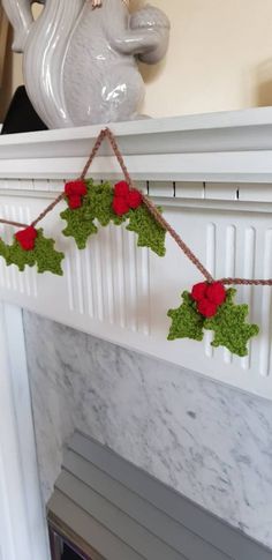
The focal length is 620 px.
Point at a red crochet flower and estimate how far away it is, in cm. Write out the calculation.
Location: (209, 297)
Opposite edges: (202, 314), (213, 282)
Apparent size = √((213 - 202)² + (314 - 282)²) = 34 px
Real size ≈ 4.2 cm
Distance = focal length · real size / apparent size = 620 · 4.2 / 34 = 76.6 cm
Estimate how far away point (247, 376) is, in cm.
88.6
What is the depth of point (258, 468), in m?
0.953
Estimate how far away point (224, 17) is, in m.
0.989
